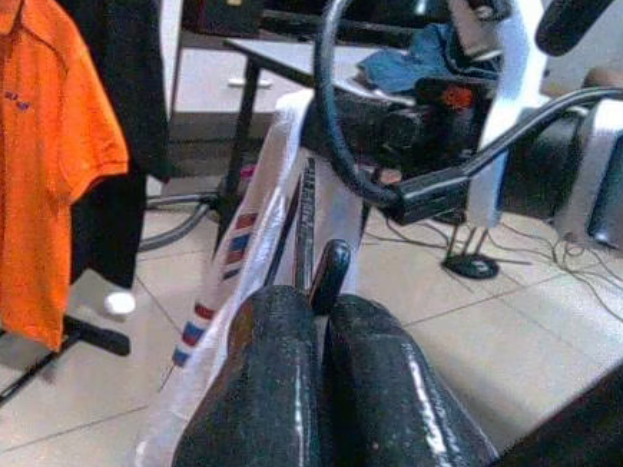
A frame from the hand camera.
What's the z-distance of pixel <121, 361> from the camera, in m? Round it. Pixel <121, 361> sits about 1.21 meters away.
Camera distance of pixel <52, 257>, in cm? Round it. 96 centimeters, roughly.
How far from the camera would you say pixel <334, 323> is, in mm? 88 millimeters from the camera.
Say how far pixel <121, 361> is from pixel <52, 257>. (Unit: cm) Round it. Straight line: 35 centimeters.
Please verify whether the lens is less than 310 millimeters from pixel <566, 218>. yes
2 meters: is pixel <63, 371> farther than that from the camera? no
